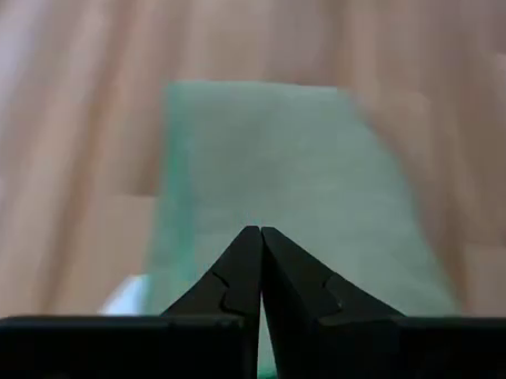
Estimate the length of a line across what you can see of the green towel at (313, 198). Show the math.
True span: about 14.1 cm
Edges: (159, 197), (410, 199)
Span in the image = sqrt((410 - 159)^2 + (199 - 197)^2) = 251 px
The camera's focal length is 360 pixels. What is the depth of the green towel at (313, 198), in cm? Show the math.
Distance from the camera = focal length * true span / span in the image = 360 * 14.1 / 251 = 20.2 cm
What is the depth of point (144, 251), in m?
0.196
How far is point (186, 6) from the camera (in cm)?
26.0
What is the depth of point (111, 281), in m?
0.189
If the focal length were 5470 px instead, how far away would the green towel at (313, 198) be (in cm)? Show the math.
Distance from the camera = focal length * true span / span in the image = 5470 * 14.1 / 251 = 307.3 cm
